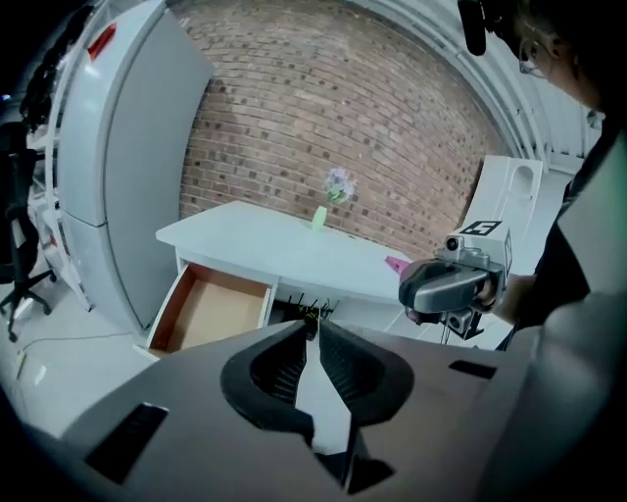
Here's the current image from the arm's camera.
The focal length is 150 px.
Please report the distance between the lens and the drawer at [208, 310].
It's roughly 439 mm from the lens.
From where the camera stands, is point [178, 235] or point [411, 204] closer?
Pretty sure it's point [178, 235].
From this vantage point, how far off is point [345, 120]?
Somewhere near 731 mm.
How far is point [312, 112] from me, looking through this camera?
About 694 mm.
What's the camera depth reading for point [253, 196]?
Roughly 874 mm.
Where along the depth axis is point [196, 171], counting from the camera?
Maybe 743 mm.
